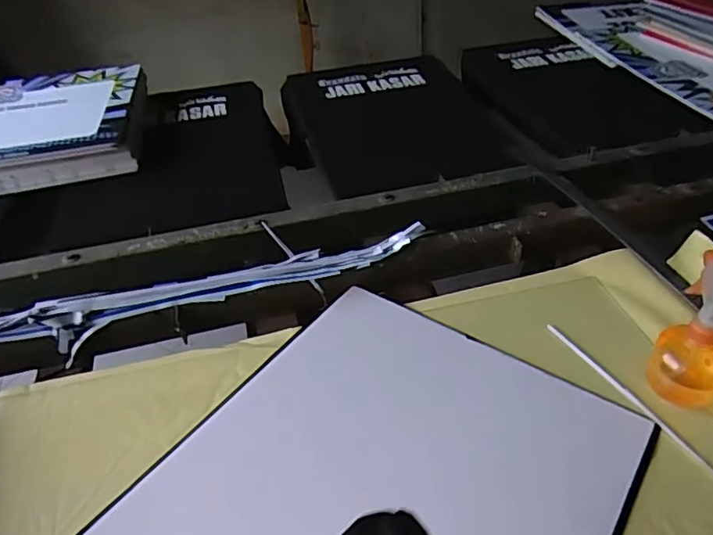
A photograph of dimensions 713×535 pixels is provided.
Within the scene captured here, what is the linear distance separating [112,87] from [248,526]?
1.035m

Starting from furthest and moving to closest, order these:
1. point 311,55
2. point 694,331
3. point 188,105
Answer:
point 311,55
point 188,105
point 694,331

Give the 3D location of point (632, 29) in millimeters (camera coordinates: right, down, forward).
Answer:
(682, -588, 1365)

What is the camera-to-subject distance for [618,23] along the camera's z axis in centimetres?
142.0

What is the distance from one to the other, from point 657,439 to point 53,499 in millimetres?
639

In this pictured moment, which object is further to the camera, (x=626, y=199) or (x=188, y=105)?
(x=188, y=105)

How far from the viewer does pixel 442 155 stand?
107.5 cm

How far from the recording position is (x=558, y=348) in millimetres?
714

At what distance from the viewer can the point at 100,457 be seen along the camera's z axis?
24.90 inches

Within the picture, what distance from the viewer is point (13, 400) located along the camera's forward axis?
2.317ft

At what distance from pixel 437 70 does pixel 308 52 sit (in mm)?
1326

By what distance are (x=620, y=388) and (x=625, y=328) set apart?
0.078 m

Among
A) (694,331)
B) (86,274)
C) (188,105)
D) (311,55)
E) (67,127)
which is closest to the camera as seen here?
(694,331)

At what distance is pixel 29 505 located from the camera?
59.1 cm

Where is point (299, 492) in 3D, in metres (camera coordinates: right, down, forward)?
(-0.061, 0.241, 0.608)

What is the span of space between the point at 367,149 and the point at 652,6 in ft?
2.626

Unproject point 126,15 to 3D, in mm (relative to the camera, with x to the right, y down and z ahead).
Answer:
(-988, -1086, 2474)

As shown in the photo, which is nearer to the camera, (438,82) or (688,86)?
(688,86)

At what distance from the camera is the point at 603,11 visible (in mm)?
1512

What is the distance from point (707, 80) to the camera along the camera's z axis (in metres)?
1.186

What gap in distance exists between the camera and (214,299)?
2.498ft

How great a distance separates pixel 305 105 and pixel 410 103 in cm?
24.9

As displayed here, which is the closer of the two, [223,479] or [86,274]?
[223,479]
